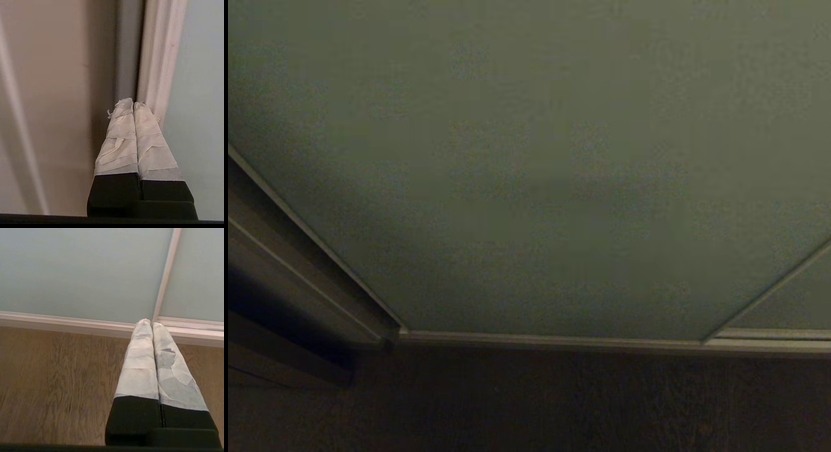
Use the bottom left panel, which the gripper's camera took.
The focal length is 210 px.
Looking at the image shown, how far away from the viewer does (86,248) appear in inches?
18.05

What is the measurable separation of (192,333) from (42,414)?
54.4 centimetres

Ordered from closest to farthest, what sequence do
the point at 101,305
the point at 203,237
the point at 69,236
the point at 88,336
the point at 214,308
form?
the point at 203,237 → the point at 69,236 → the point at 214,308 → the point at 101,305 → the point at 88,336

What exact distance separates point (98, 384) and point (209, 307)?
41.7cm

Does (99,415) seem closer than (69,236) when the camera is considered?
No

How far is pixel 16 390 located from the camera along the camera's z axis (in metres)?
0.70

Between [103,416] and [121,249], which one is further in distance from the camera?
[103,416]

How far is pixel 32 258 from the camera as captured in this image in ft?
1.65

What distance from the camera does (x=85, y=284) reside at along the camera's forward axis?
1.846 feet

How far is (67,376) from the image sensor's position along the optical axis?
2.337ft

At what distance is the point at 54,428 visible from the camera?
2.119ft

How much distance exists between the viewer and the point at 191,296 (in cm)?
52.8

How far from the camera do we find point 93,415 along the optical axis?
655 millimetres

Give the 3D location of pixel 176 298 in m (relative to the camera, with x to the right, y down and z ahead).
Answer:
(0.170, -0.111, 0.541)

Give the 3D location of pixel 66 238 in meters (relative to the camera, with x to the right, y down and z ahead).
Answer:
(-0.093, -0.211, 0.444)

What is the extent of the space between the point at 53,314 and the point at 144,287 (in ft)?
1.09

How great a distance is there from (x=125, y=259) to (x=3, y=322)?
54.0 centimetres

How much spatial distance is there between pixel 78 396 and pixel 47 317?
0.29m

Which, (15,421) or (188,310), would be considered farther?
(15,421)

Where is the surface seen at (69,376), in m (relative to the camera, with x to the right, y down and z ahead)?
(-0.138, 0.121, 0.713)

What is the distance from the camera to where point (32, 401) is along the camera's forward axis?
0.68 meters

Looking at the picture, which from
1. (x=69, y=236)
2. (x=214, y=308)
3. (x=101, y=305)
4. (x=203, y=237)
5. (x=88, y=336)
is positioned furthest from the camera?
(x=88, y=336)

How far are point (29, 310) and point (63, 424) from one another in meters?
0.38
